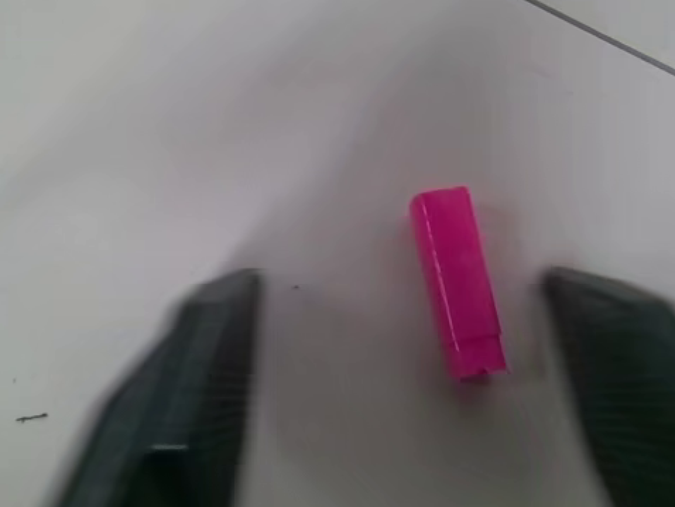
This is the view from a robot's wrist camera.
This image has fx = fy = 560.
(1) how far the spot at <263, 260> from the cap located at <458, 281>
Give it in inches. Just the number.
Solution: 1.4
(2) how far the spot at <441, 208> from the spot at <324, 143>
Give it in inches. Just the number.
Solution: 1.2
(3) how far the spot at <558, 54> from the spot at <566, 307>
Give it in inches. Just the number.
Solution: 2.7
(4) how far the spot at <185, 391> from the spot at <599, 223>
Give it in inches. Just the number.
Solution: 3.4
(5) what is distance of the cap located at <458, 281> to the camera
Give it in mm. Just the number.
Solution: 93
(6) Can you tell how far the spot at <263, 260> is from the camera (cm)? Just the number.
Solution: 10.5
